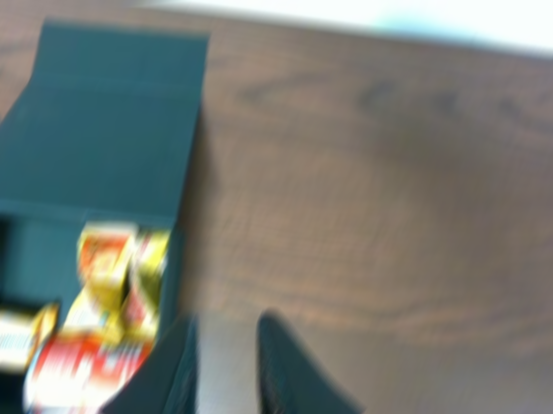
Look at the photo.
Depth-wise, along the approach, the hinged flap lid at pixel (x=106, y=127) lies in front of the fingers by 0.317 m.
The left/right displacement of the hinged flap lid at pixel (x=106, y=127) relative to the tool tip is 0.124 m left.
